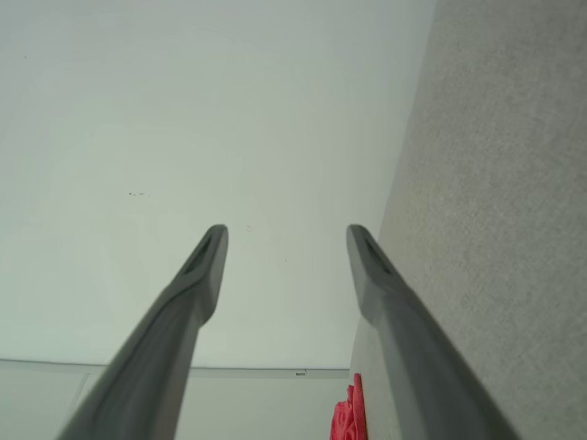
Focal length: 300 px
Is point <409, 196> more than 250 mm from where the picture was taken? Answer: Yep.
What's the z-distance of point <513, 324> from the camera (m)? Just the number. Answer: 0.186
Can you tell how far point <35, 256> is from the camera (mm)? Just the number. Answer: 793
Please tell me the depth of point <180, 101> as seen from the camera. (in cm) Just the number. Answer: 55.2
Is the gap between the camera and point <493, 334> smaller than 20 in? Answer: Yep.
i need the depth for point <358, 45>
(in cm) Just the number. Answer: 49.0
